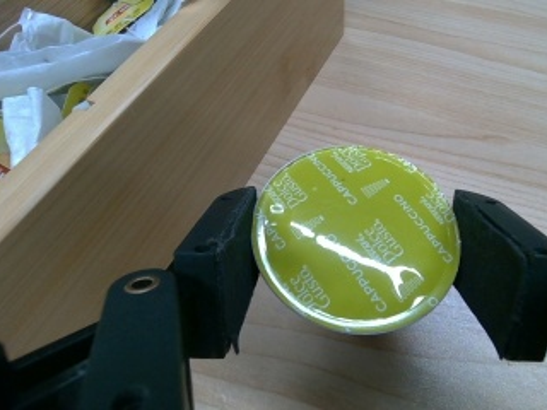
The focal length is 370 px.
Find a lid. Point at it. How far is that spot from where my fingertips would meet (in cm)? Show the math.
Where the fingertips would meet: pixel (353, 226), depth ≈ 11.2 cm
Lid: pixel (356, 243), depth ≈ 8.2 cm
Forward = object depth - fingertip depth = 8.2 - 11.2 = -3.0 cm
Right of the fingertips ≈ -0.2 cm
Down from the fingertips ≈ 0.2 cm
Distance = √(forward² + right² + down²) = √((-3.0)² + (-0.2)² + 0.2²) = 3.0 cm
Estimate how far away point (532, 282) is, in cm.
6.6
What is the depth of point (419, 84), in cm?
19.8
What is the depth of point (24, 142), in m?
0.098
